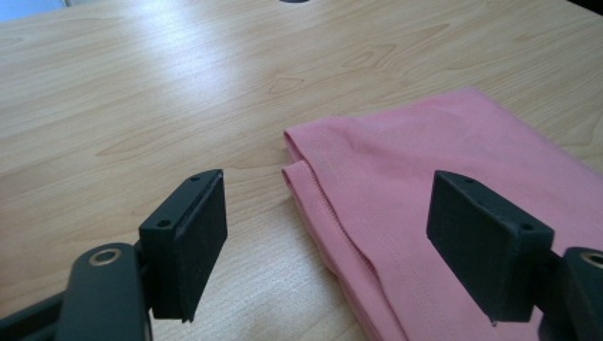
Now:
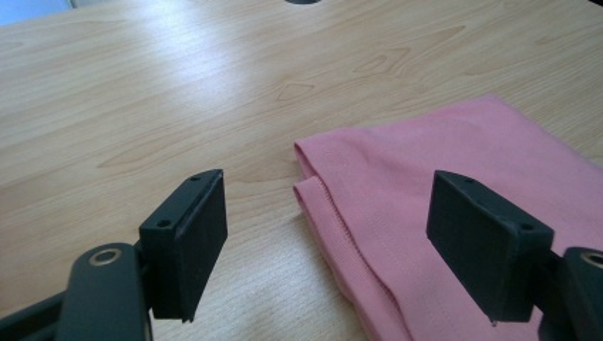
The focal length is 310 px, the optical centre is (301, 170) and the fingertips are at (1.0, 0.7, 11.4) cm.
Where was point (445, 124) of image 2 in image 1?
[426, 114]
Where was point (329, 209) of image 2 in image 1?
[315, 190]
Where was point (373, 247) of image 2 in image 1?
[355, 224]
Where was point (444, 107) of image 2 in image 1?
[426, 98]
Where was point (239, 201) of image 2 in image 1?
[232, 185]
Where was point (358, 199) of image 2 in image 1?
[342, 181]
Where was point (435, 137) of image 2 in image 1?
[416, 125]
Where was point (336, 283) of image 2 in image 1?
[322, 259]
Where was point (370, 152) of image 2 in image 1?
[355, 139]
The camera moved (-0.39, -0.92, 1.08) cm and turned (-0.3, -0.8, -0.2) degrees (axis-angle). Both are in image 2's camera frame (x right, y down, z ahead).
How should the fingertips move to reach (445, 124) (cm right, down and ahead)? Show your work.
Same point in image 1: (426, 114)
Lens distortion: small
With the camera's turn undone = (426, 114) rotated by (0.3, 0.8, 0.2) degrees = (431, 112)
Parallax in x = 431 - 445 = -14 px
Pixels from centre = 431 - 301 = 130 px
Depth = (focal length * move right - pixels from centre * move ahead) / parallax = (310 * (-0.39) - 130 * 1.08) / (-14) = (-120.9 - 140.4) / (-14) = -261.3 / (-14) = 18.7 cm
Right of the camera = (x - centre x) * depth / focal length = (445 - 301) * 18.7 / 310 = 8.7 cm
Down from the camera = (y - centre y) * depth / focal length = (124 - 170) * 18.7 / 310 = -2.8 cm
From the fingertips = (right, down, depth) - fingertips = (8.7, -2.8, 18.7) - (1.0, 0.7, 11.4) = (7.7, -3.5, 7.3) cm
Would closing now pinch that exact spot? no
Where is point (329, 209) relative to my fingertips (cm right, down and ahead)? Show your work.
Same point in image 1: (315, 190)
Lens distortion: small
With the camera's turn undone = (315, 190) rotated by (0.3, 0.8, 0.2) degrees = (319, 188)
Parallax in y = 188 - 209 = -21 px
Pixels from centre = 188 - 170 = 18 px
Depth = (focal length * move down - pixels from centre * move ahead) / parallax = (310 * (-0.92) - 18 * 1.08) / (-21) = (-285.2 - 19.44) / (-21) = -304.64 / (-21) = 14.5 cm
Right of the camera = (x - centre x) * depth / focal length = (329 - 301) * 14.5 / 310 = 1.3 cm
Down from the camera = (y - centre y) * depth / focal length = (209 - 170) * 14.5 / 310 = 1.8 cm
From the fingertips = (right, down, depth) - fingertips = (1.3, 1.8, 14.5) - (1.0, 0.7, 11.4) = (0.3, 1.1, 3.1) cm
Would closing now pinch that exact spot? no
